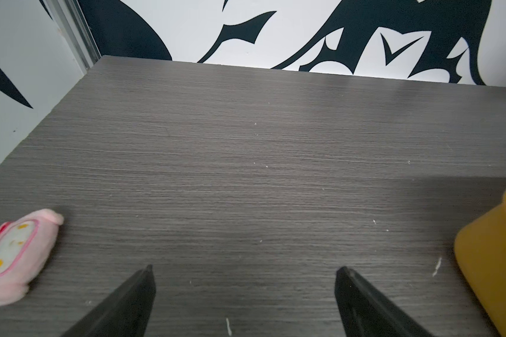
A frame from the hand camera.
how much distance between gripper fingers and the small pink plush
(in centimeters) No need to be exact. 16 cm.
